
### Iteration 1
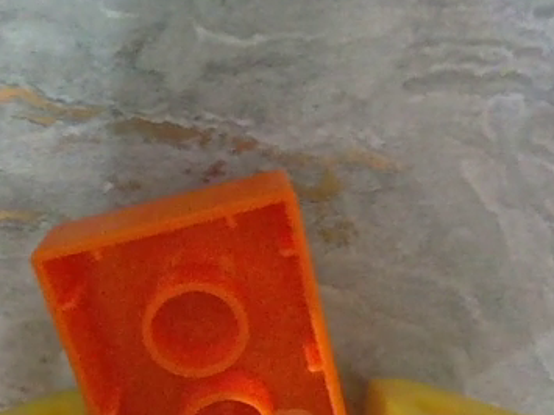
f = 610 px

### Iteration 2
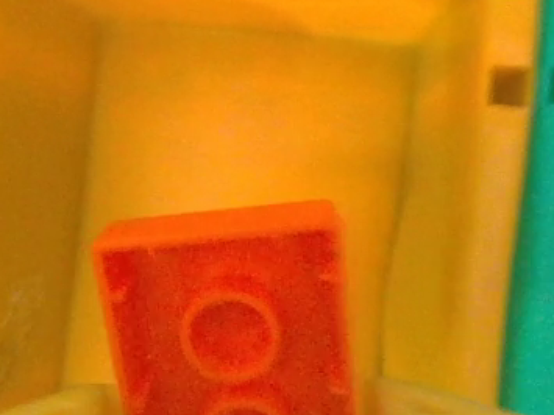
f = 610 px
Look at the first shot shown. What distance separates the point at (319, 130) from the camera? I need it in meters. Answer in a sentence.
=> The depth is 0.082 m.
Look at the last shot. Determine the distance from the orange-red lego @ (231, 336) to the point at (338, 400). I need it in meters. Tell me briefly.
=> Approximately 0.017 m.
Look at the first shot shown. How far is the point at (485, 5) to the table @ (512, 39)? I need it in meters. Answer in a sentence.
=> I get 0.006 m.
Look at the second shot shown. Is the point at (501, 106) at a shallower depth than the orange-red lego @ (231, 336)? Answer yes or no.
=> no
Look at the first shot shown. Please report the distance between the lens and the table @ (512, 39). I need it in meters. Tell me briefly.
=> 0.081 m.
